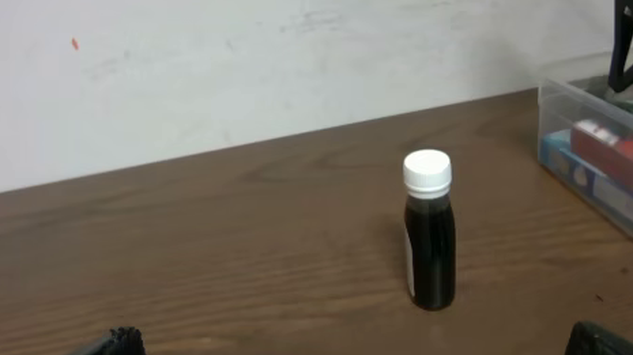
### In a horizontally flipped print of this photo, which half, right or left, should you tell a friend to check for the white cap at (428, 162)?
Left.

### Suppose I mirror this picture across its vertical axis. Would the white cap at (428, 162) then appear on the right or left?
Left.

